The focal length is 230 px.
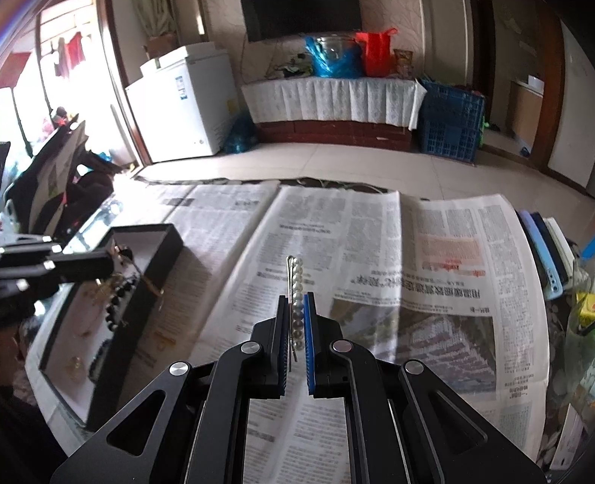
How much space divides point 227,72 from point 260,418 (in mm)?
2110

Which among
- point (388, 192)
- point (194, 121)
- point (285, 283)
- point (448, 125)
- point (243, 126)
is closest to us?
point (285, 283)

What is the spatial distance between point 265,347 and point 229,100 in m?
2.037

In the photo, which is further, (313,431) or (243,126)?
(243,126)

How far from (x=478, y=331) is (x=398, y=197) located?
0.700 ft

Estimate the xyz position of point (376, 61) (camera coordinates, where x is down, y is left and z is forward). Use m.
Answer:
(-1.077, -0.467, 1.018)

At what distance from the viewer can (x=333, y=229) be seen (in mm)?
295

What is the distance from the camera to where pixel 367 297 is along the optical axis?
22.3 centimetres

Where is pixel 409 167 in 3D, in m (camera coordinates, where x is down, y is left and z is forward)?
(-0.444, -0.667, 1.227)

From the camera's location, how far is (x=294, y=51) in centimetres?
137.5

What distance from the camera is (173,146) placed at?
5.393 ft

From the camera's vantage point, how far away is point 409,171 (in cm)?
119.7

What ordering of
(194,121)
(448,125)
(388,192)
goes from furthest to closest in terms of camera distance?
(194,121), (448,125), (388,192)

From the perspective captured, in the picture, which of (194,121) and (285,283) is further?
(194,121)

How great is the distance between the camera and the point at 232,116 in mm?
1712

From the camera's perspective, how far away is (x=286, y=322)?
3.87 inches

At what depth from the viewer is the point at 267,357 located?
7.7 centimetres

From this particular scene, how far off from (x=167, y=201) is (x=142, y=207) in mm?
77

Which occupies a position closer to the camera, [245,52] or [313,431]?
[313,431]

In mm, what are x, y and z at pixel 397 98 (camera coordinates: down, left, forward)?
(-856, -593, 1101)

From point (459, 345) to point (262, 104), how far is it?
1.716 m

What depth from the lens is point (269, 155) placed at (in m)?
1.516

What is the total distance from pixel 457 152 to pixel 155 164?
251.8 centimetres
